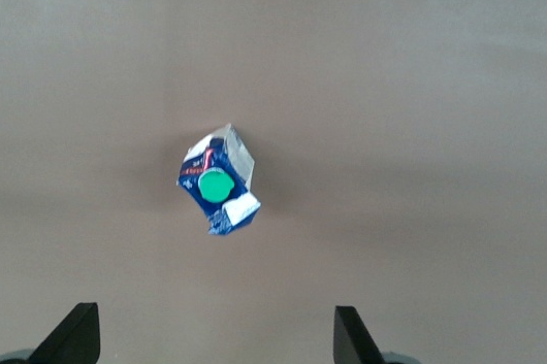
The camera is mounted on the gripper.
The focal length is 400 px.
the green cap @ 216,184 how wide
34 mm
In this picture, how far from the camera is the green cap @ 216,184?
396 mm
